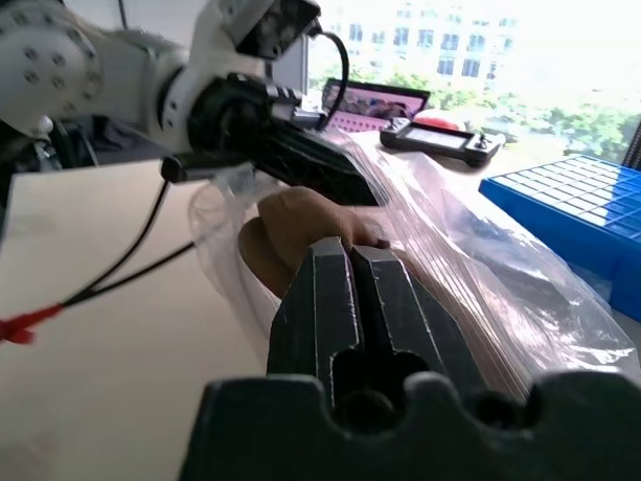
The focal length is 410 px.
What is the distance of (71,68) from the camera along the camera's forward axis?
8.95 inches

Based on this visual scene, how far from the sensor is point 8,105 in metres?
0.220

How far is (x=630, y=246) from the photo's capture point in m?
0.324

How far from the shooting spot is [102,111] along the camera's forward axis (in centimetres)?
25.1

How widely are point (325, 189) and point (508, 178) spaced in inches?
12.13

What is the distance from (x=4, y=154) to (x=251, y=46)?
15.7 centimetres

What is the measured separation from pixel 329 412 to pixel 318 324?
1.4cm

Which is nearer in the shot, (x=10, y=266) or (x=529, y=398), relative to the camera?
(x=529, y=398)

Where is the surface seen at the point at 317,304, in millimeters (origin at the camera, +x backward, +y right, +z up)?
(-72, -1, -11)

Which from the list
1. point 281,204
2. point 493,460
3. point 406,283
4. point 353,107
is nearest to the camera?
point 493,460

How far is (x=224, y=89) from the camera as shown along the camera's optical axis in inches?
9.06

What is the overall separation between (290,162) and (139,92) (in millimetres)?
109

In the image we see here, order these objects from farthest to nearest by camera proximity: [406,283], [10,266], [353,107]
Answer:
1. [353,107]
2. [10,266]
3. [406,283]

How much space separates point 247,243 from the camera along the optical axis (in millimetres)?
145

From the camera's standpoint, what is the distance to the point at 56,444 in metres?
0.231

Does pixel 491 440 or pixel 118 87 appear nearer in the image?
pixel 491 440

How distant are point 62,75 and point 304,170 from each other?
5.79 inches

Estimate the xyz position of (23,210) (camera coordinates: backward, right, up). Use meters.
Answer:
(-0.470, -0.344, 0.035)

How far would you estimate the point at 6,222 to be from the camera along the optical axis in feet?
1.462

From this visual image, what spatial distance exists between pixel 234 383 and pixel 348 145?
176 millimetres

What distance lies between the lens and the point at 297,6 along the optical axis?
0.731 ft

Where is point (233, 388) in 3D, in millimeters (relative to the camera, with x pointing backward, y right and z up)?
(-62, -13, -22)

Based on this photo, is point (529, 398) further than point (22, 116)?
No
